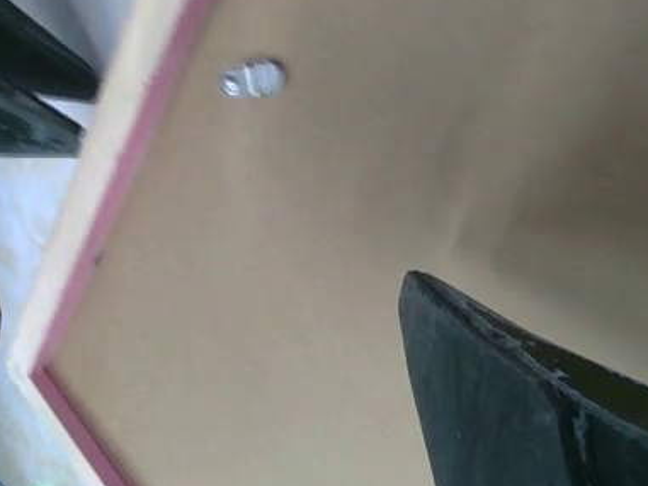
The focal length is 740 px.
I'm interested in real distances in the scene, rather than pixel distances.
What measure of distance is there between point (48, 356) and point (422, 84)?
212mm

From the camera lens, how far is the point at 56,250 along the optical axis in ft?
0.851

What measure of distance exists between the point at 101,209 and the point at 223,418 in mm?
84

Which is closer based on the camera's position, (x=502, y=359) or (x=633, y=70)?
(x=502, y=359)

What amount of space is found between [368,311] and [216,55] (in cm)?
8.1

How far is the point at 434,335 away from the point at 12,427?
319 mm

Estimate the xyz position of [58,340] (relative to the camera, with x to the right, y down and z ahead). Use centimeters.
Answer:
(-11.4, 4.2, 30.6)

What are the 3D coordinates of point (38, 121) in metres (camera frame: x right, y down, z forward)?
(-0.085, -0.036, 0.209)

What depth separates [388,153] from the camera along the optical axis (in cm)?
17.9

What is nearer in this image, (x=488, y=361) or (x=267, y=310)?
(x=488, y=361)

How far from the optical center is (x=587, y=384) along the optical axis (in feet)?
0.314

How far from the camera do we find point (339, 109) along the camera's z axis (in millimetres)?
183

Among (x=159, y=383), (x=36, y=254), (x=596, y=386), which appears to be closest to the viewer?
(x=596, y=386)

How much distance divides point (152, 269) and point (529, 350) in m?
0.169

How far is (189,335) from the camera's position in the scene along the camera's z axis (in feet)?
0.830

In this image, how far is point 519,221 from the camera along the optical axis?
0.167 meters

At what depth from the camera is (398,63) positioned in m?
0.169

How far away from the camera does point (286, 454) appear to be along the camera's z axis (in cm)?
24.3

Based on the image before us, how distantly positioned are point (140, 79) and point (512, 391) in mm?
139

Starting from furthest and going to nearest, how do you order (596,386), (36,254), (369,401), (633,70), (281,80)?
(36,254)
(369,401)
(281,80)
(633,70)
(596,386)

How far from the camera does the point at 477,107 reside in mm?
162

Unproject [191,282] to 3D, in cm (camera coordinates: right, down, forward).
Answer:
(-4.4, 1.3, 24.2)

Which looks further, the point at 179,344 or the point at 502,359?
the point at 179,344
